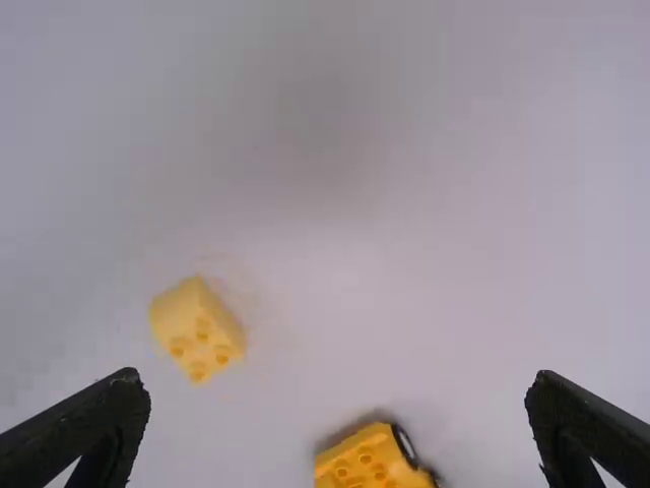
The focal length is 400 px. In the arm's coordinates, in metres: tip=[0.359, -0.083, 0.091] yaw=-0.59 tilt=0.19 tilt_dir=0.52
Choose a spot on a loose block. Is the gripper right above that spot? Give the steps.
Loose block: at (198, 328)
Spot straight below the gripper: (315, 249)
Offset right in the picture ~ -0.060 m
Offset up in the picture ~ -0.034 m
Picture right, in the arm's axes = (cos(yaw), sin(yaw)) = (cos(-0.59), sin(-0.59)) = (0.831, -0.556)
Picture up, in the arm's axes = (-sin(yaw), cos(yaw)) = (0.556, 0.831)
Move = offset right * picture right + offset up * picture up = -0.060 * (0.831, -0.556) + (-0.034) * (0.556, 0.831) = (-0.069, 0.005) m
New position = tip + move = (0.359, -0.083) + (-0.069, 0.005) = (0.290, -0.078) m
Length of the move = sqrt((-0.069)**2 + 0.005**2) = 0.069 m
Lined up (within 0.02 m)? 0.069 >= 0.02, so no
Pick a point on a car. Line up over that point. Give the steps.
Car: at (371, 463)
Spot straight below the gripper: (315, 249)
Offset right in the picture ~ 0.029 m
Offset up in the picture ~ -0.123 m
Picture right, in the arm's axes = (cos(yaw), sin(yaw)) = (cos(-0.59), sin(-0.59)) = (0.831, -0.556)
Picture up, in the arm's axes = (-sin(yaw), cos(yaw)) = (0.556, 0.831)
Move = offset right * picture right + offset up * picture up = 0.029 * (0.831, -0.556) + (-0.123) * (0.556, 0.831) = (-0.044, -0.118) m
New position = tip + move = (0.359, -0.083) + (-0.044, -0.118) = (0.315, -0.201) m
Length of the move = sqrt((-0.044)**2 + (-0.118)**2) = 0.126 m
Lined up to begin with (within 0.02 m)? 0.126 >= 0.02, so no
